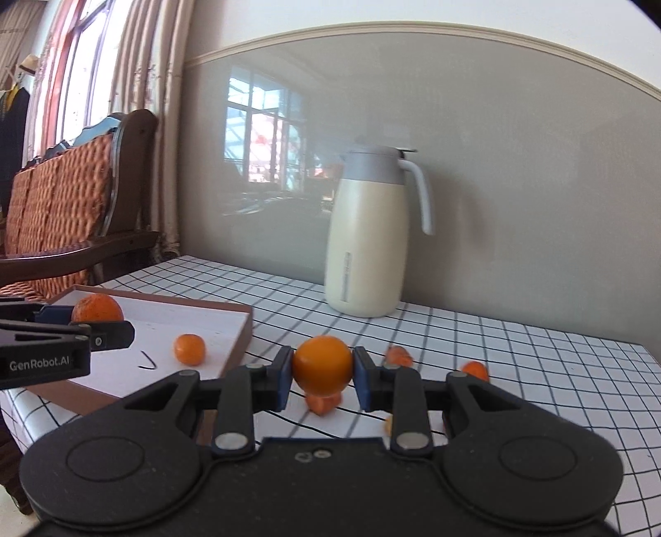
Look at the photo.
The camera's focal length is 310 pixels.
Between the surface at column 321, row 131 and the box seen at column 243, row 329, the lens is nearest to the box seen at column 243, row 329.
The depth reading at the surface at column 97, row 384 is twenty-seven centimetres.
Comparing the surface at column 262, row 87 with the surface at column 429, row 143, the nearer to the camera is the surface at column 429, row 143.
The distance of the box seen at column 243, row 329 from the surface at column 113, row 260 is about fifty-two centimetres.
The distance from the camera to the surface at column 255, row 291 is fifty-seven centimetres.
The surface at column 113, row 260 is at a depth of sixty-four centimetres.
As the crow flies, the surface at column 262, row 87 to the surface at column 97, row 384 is sixty-seven centimetres.
